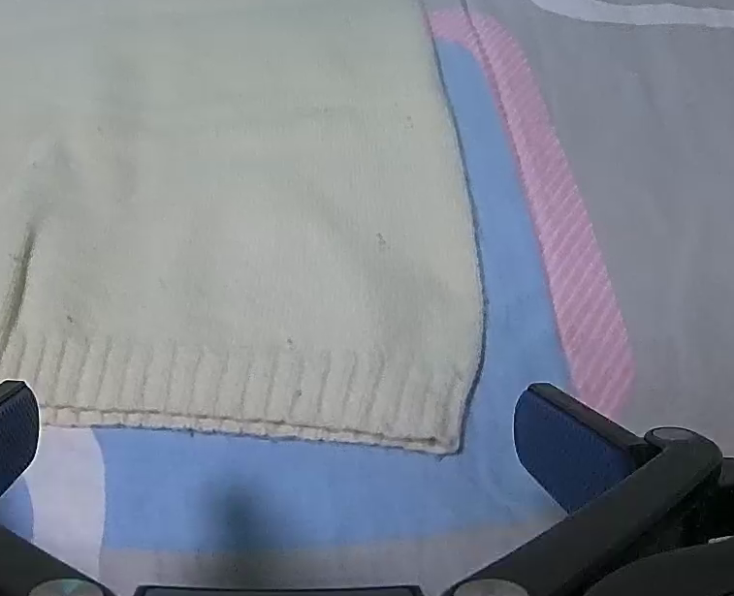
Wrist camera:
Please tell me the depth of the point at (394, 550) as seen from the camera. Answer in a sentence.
The camera is separated from the point at (394, 550) by 0.220 metres.
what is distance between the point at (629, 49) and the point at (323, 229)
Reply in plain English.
Straight-line distance, the point at (629, 49) to the point at (323, 229): 0.212 metres.
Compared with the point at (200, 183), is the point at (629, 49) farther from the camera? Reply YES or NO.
YES
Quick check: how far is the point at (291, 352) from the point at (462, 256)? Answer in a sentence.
The segment joining the point at (291, 352) and the point at (462, 256) has a length of 0.079 metres.
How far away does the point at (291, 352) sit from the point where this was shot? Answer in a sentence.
As far as I can tell, the point at (291, 352) is 0.260 metres from the camera.
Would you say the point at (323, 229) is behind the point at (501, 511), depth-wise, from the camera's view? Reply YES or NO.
YES
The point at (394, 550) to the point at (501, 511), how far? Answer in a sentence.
Between the point at (394, 550) and the point at (501, 511), the distance is 0.037 metres.
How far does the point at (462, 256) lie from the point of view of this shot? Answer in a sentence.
The point at (462, 256) is at a depth of 0.286 metres.
